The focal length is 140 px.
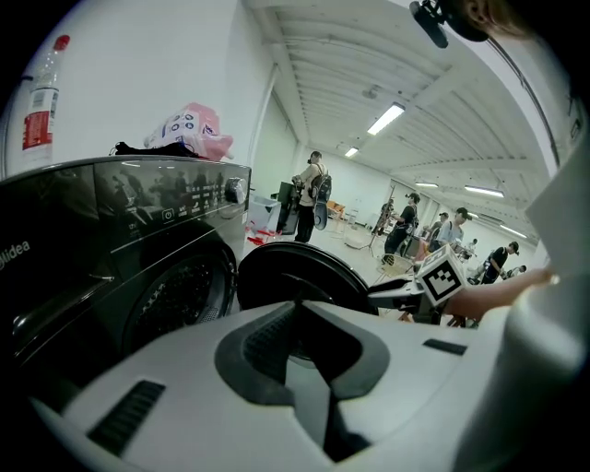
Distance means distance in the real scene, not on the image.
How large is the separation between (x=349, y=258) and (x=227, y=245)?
2661 millimetres

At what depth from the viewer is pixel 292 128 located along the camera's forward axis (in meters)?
3.376

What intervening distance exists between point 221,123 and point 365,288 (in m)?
1.544

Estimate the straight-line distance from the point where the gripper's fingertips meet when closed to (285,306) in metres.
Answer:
0.021

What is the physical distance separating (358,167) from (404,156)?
70.27 inches

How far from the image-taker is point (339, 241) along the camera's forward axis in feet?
10.902

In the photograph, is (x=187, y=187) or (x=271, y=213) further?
(x=271, y=213)

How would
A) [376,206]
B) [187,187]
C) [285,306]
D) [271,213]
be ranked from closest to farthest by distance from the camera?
[285,306], [187,187], [271,213], [376,206]

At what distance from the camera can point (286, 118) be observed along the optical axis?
2661 mm

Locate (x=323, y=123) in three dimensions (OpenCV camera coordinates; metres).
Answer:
(0.737, -3.042, 3.090)

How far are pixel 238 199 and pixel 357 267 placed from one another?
8.168ft

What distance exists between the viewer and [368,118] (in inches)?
86.95

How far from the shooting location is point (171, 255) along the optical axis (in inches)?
6.66

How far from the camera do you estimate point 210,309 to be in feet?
1.426

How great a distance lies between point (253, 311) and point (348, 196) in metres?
5.490

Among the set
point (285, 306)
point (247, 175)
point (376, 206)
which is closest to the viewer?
point (285, 306)

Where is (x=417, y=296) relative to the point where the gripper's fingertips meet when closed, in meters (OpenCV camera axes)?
(0.203, 0.052, 0.075)

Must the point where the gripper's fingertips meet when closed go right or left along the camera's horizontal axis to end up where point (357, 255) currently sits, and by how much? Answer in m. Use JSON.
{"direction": "right", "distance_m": 1.327}

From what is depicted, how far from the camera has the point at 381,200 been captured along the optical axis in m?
4.818

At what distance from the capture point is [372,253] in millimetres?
3180

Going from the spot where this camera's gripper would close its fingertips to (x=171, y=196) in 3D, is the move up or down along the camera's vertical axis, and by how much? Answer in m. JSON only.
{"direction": "up", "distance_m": 0.107}

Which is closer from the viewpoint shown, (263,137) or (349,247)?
(263,137)

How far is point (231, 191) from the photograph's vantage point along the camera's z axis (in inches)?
11.69

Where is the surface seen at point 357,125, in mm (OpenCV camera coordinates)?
(1492, -2681, 2683)

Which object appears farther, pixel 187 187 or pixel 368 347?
pixel 187 187

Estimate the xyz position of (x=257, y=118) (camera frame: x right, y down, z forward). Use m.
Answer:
(-0.494, -1.536, 1.457)

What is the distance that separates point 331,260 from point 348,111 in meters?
3.402
